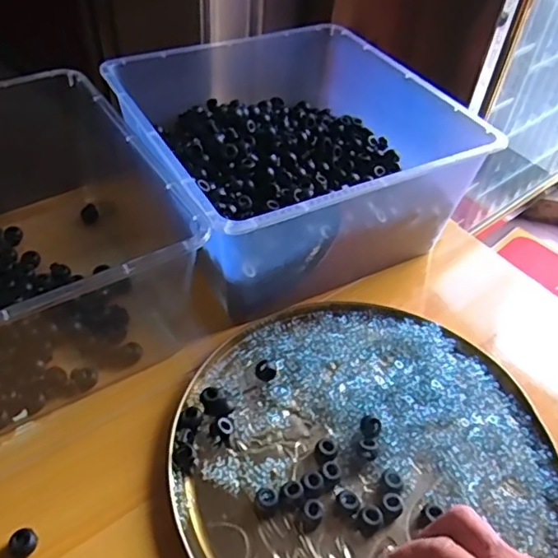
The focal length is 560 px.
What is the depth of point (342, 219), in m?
0.540
